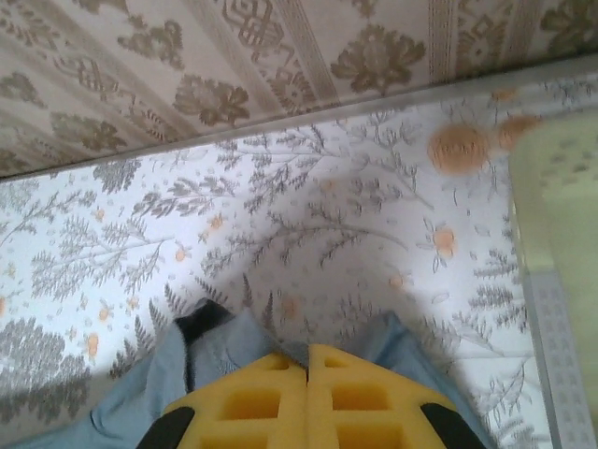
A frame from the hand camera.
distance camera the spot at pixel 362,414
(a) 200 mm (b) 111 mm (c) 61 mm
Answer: (c)
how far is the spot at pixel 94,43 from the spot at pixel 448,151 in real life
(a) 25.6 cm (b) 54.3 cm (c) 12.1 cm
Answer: (a)
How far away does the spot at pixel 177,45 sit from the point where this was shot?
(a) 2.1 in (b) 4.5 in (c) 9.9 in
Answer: (c)
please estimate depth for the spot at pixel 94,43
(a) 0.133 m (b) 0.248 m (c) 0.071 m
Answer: (b)
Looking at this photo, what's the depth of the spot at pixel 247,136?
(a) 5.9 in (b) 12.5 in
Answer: (b)
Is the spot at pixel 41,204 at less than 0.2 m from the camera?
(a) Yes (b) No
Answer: (b)
